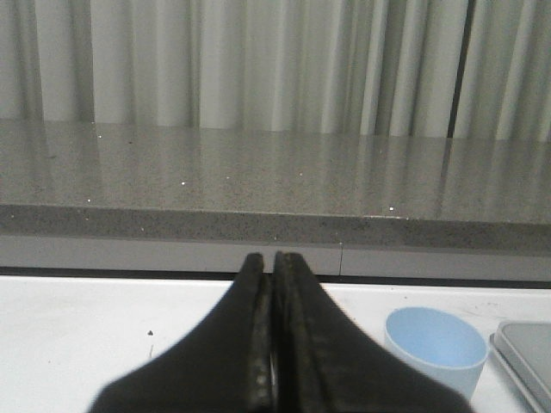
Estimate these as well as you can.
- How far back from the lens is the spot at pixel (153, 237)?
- About 53.9 centimeters
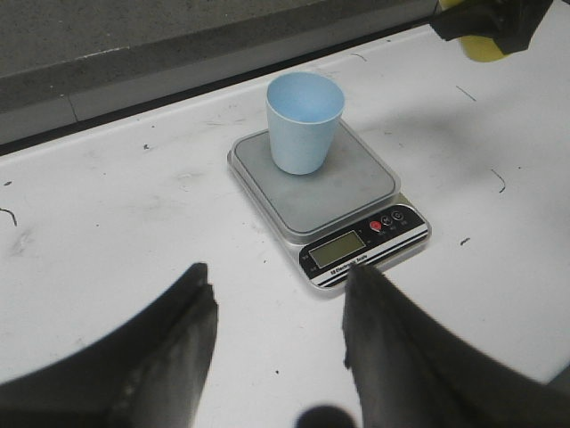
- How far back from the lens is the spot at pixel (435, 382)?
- About 7.2 centimeters
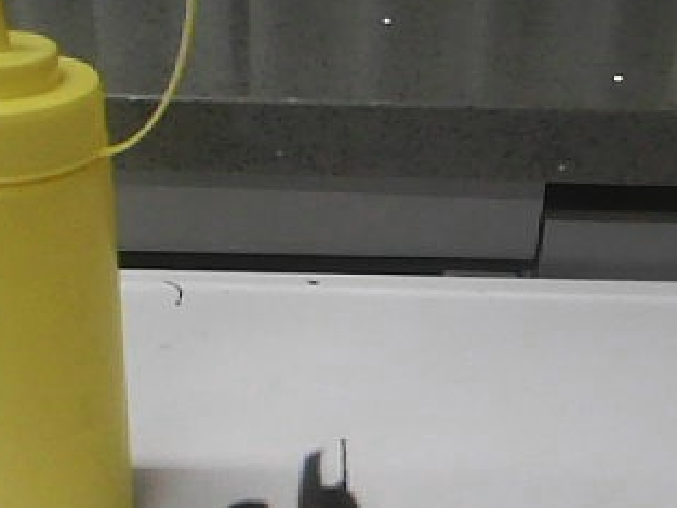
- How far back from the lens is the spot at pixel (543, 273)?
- About 57.4 centimeters
